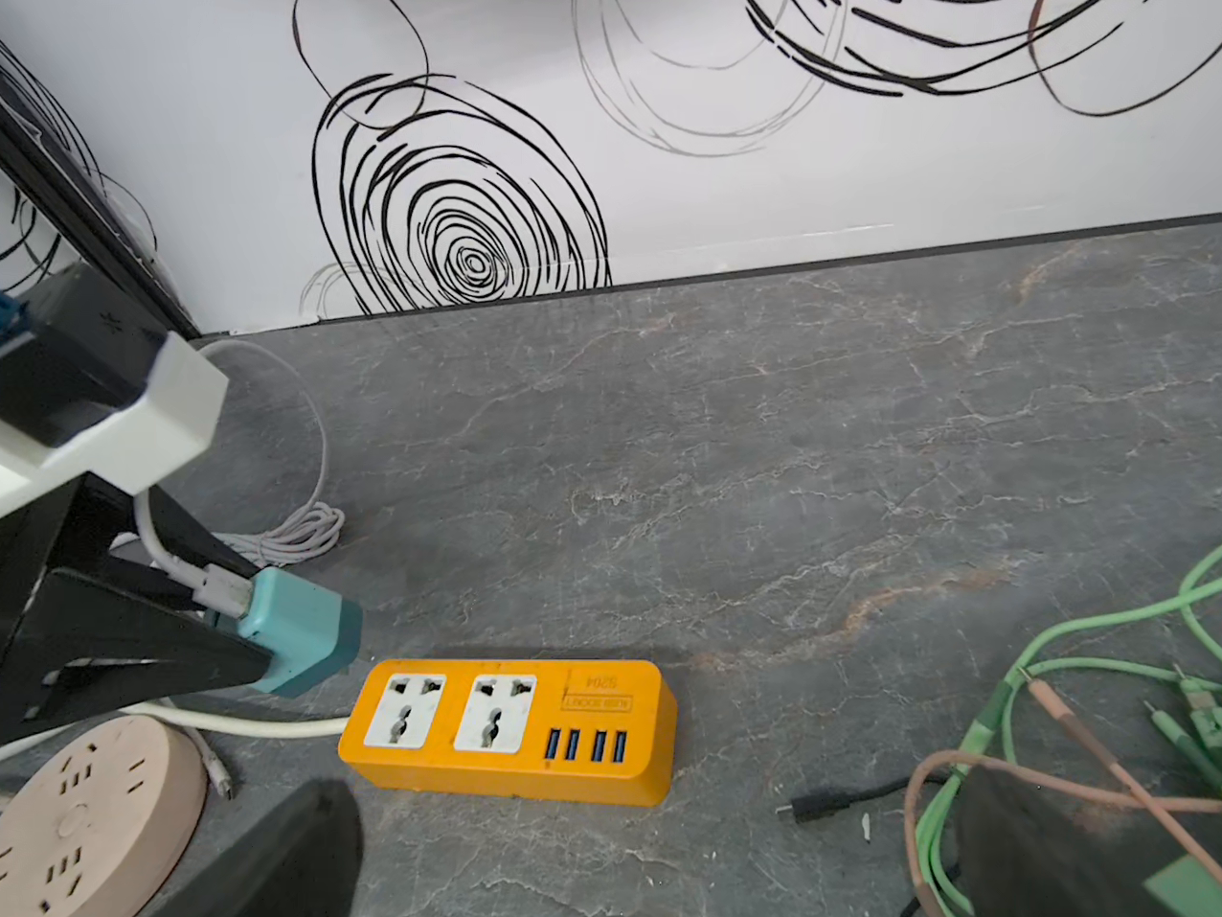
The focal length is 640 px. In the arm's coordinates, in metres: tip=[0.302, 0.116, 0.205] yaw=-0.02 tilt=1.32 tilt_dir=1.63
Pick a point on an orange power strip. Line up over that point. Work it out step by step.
Orange power strip: at (539, 730)
Spot straight below the gripper: below the image
Error right in the image ≈ -0.099 m
Error up in the image ≈ 0.095 m
Image right, in the arm's axes = (cos(yaw), sin(yaw)) = (cos(-0.02), sin(-0.02)) = (1.000, -0.020)
Image up, in the arm's axes = (-sin(yaw), cos(yaw)) = (0.020, 1.000)
Move = error right × image right + error up × image up = -0.099 × (1.000, -0.020) + 0.095 × (0.020, 1.000) = (-0.097, 0.097) m
Target = tip + move = (0.302, 0.116) + (-0.097, 0.097) = (0.205, 0.213) m
Distance to move = √((-0.097)² + 0.097²) = 0.137 m
Lined up before the move (within 0.02 m)? 0.137 ≥ 0.02, so no
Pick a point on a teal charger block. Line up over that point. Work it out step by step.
Teal charger block: at (304, 622)
Spot straight below the gripper: below the image
Error right in the image ≈ -0.160 m
Error up in the image ≈ 0.104 m
Image right, in the arm's axes = (cos(yaw), sin(yaw)) = (cos(-0.02), sin(-0.02)) = (1.000, -0.020)
Image up, in the arm's axes = (-sin(yaw), cos(yaw)) = (0.020, 1.000)
Move = error right × image right + error up × image up = -0.160 × (1.000, -0.020) + 0.104 × (0.020, 1.000) = (-0.158, 0.107) m
Target = tip + move = (0.302, 0.116) + (-0.158, 0.107) = (0.144, 0.223) m
Distance to move = √((-0.158)² + 0.107²) = 0.191 m
Lined up before the move (within 0.02 m)? 0.191 ≥ 0.02, so no
